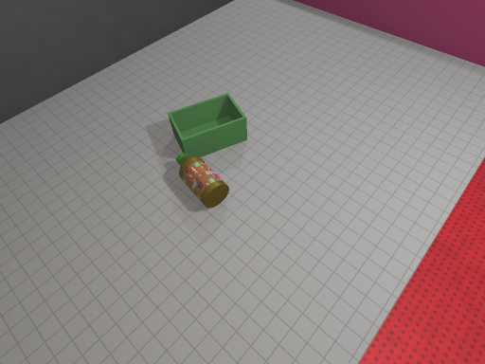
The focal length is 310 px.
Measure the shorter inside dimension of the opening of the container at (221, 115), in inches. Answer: Roughly 4in.
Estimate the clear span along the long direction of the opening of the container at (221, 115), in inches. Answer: Roughly 6in.
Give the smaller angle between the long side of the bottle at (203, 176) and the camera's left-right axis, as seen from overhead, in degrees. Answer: Roughly 52 deg.
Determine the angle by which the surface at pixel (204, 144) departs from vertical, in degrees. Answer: Roughly 0 deg.
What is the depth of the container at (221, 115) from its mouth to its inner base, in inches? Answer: Roughly 3in.
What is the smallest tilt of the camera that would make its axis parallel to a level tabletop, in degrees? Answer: Roughly 53 deg.
